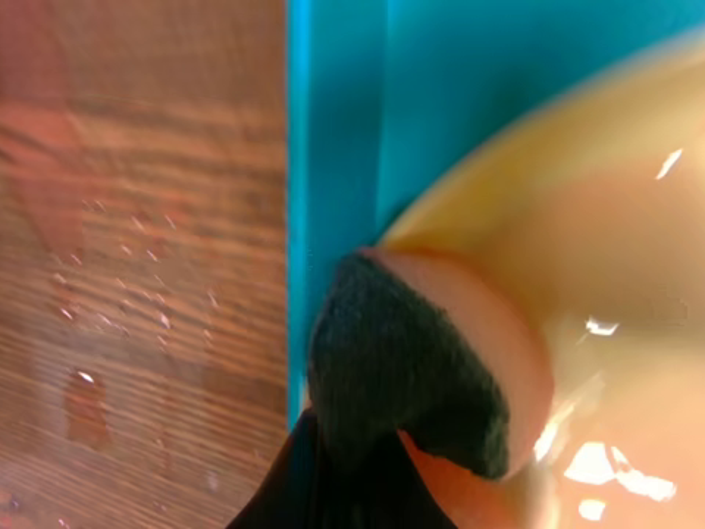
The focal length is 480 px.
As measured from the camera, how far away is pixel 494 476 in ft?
0.34

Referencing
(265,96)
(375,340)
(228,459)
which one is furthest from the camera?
(228,459)

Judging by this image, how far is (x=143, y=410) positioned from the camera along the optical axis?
0.15m

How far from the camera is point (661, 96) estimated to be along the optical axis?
0.267 ft

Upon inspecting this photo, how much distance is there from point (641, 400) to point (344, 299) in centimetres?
6.5

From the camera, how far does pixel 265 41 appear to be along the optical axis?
0.346 ft

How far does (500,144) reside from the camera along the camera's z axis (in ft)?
0.30

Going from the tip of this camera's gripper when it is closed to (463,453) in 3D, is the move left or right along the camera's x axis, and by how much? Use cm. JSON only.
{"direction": "right", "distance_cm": 2.6}

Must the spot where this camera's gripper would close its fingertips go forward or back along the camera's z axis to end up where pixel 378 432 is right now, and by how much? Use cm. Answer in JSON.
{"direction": "back", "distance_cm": 1.9}

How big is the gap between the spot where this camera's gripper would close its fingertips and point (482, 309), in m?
0.04

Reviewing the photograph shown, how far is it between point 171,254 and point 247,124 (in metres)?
0.04

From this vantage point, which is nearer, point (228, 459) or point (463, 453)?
point (463, 453)

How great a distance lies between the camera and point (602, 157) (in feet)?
0.29

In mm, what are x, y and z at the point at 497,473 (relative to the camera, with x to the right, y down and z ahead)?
(32, 46, 104)

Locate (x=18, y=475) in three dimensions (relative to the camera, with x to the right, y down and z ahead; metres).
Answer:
(-0.141, 0.089, 0.195)

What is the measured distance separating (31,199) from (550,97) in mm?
149

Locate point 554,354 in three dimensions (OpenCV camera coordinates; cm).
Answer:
(4.3, 1.9, 10.1)

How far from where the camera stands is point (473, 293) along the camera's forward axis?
97 mm

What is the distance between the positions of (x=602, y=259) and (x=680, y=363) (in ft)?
0.08

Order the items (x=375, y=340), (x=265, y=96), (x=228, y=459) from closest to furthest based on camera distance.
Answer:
(x=375, y=340) < (x=265, y=96) < (x=228, y=459)

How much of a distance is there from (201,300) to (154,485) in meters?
0.08

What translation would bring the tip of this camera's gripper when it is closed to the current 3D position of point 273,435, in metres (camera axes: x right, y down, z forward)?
(-0.020, 0.015, 0.042)

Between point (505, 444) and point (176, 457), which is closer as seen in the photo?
point (505, 444)

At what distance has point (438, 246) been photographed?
0.335 ft

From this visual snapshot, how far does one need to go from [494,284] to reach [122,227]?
103 mm

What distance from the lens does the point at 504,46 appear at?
8.7cm

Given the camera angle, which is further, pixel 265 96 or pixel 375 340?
pixel 265 96
